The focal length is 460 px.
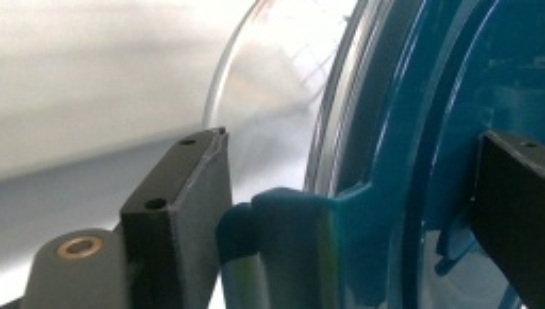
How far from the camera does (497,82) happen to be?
117 mm

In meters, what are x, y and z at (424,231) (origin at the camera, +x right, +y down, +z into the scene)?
(0.034, 0.017, 0.098)

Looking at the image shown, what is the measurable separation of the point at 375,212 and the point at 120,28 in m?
0.293

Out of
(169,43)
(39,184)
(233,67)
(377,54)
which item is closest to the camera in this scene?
(377,54)

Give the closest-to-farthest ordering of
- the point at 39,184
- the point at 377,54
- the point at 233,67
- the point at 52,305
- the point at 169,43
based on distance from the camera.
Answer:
the point at 52,305
the point at 377,54
the point at 233,67
the point at 39,184
the point at 169,43

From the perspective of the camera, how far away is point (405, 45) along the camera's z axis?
8.3cm

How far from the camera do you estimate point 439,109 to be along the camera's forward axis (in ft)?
0.307

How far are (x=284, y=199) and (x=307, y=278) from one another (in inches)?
0.60

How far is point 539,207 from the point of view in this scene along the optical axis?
0.269ft

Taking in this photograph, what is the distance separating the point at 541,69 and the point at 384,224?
98mm

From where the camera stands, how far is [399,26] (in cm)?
8.5

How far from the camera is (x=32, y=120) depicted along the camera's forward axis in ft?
0.883

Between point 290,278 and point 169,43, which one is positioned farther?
point 169,43

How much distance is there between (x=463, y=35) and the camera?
0.318ft

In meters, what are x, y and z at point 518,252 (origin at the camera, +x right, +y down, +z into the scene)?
(0.051, 0.020, 0.089)

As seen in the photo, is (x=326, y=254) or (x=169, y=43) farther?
(x=169, y=43)

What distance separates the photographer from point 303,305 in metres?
0.084

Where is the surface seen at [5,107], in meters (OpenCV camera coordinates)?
(-0.142, -0.025, 0.265)

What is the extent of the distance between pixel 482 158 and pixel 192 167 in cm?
7.0

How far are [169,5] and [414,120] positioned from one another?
319 mm

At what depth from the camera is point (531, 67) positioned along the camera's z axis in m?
0.136

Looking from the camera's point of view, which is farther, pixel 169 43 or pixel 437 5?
pixel 169 43
